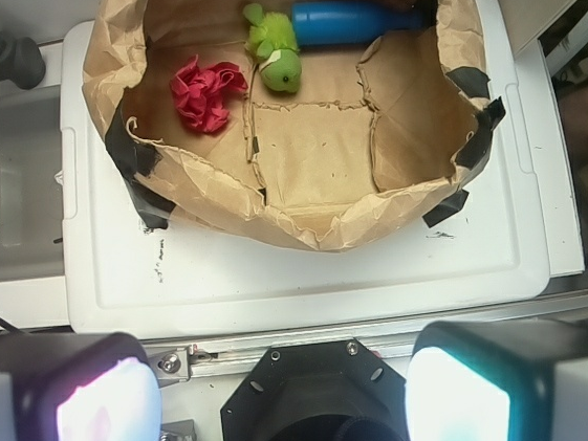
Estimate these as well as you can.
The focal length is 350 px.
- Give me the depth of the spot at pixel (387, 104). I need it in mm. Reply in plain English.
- It's 299 mm away.
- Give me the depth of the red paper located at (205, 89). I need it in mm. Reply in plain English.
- It's 255 mm away.
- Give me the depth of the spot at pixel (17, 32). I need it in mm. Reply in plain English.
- It's 297 mm away.
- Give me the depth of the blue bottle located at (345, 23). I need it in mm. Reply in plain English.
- It's 287 mm away.
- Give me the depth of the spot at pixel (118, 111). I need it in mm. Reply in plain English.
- It's 163 mm away.
